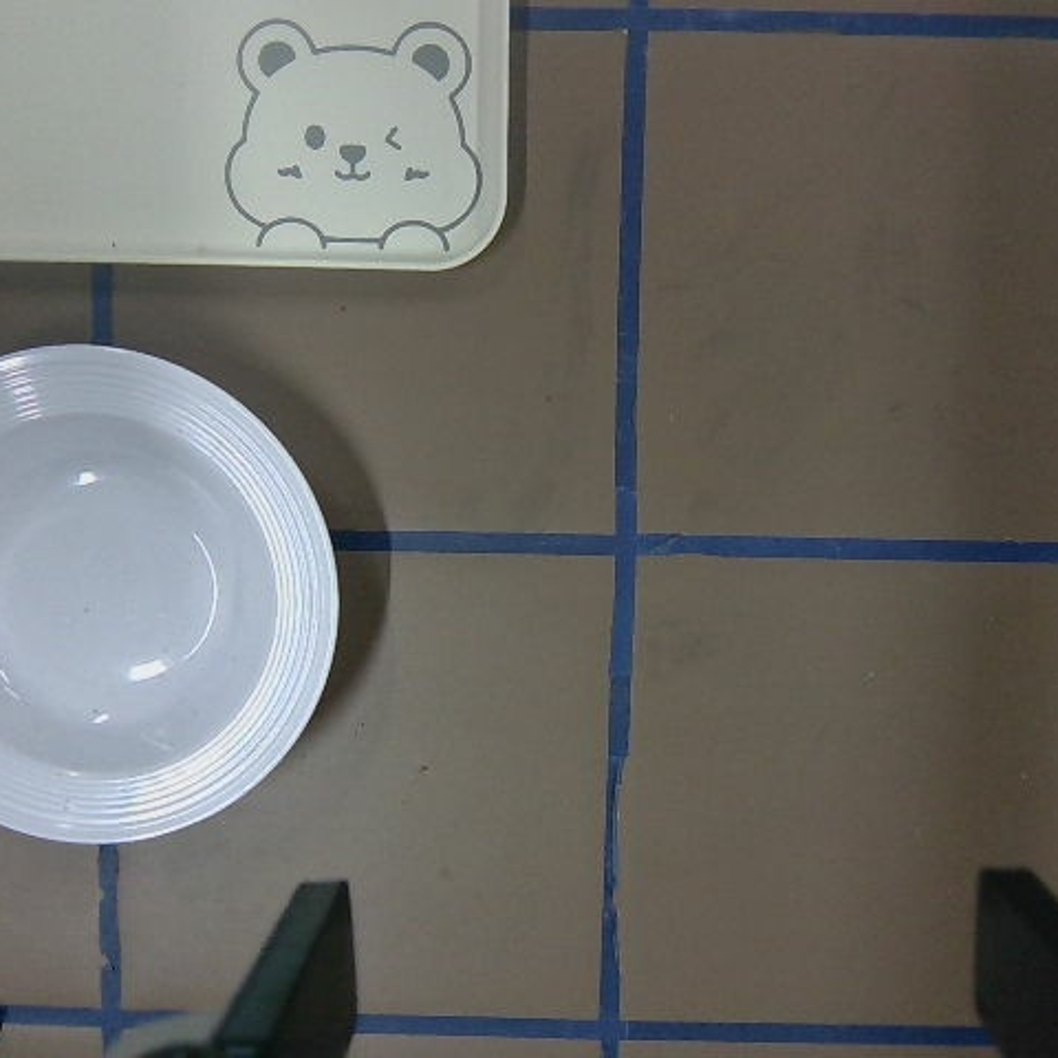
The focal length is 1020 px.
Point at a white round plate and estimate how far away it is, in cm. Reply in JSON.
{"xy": [104, 574], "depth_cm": 47.5}
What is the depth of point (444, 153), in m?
0.46
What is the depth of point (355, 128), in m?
0.46
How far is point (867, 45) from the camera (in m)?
0.46
